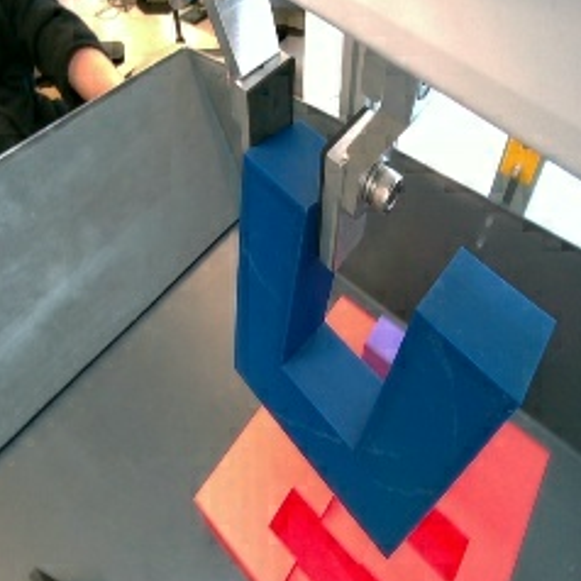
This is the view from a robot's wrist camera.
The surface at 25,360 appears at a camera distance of forty-three centimetres.
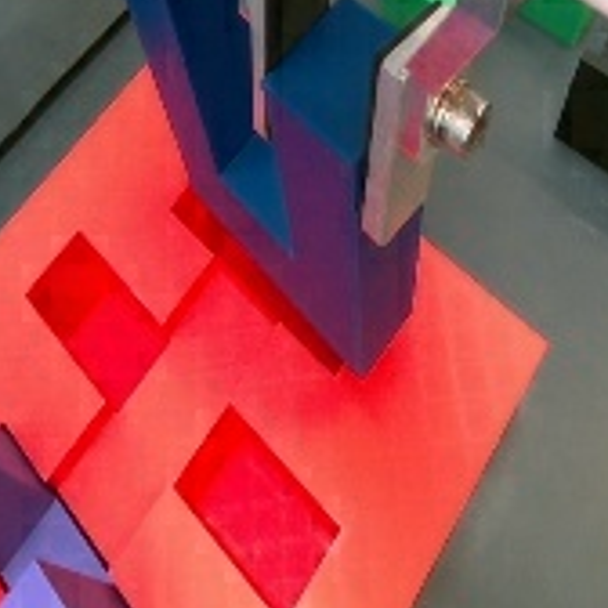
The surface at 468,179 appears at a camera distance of thirty-three centimetres.
